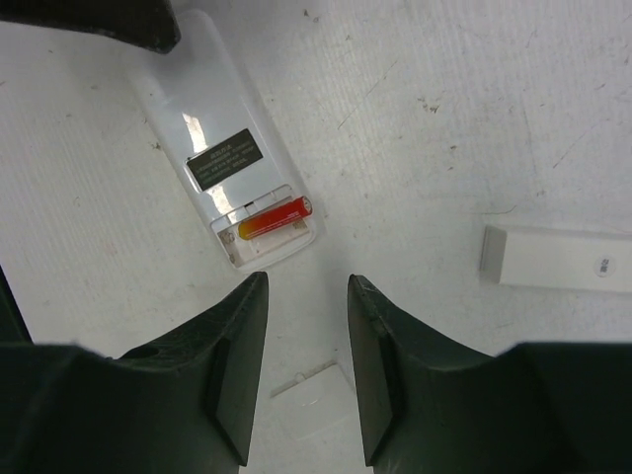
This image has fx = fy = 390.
[request] Which way must you shift to be aligned with the longer white remote: left or right?
[reply] right
[request] Fingertips to the small white battery cover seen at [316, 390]: how far, in centimeters? Roughly is fine.
[reply] 11 cm
[request] Distance from the jaw tips to the longer white remote along the approach axis, in centimeters? Roughly is fine.
[reply] 4 cm
